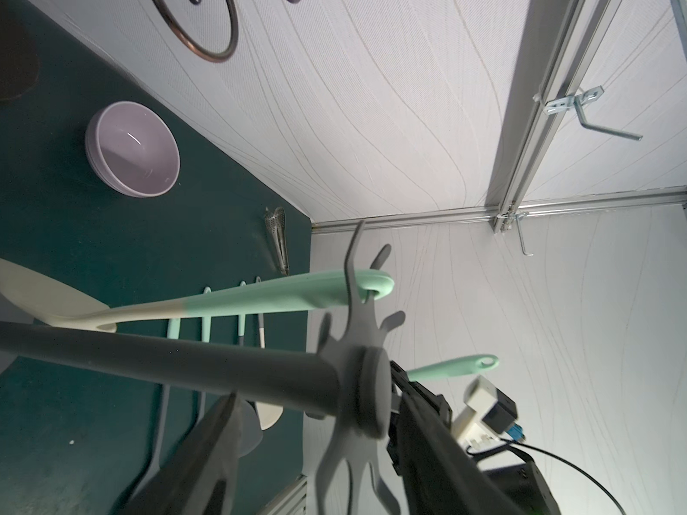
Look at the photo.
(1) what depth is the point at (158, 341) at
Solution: ~5.4 in
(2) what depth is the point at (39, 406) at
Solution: ~11.9 in
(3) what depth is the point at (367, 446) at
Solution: ~3.9 in
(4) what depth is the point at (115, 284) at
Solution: ~14.9 in
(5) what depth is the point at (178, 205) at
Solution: ~18.8 in
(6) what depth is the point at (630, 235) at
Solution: ~29.7 in
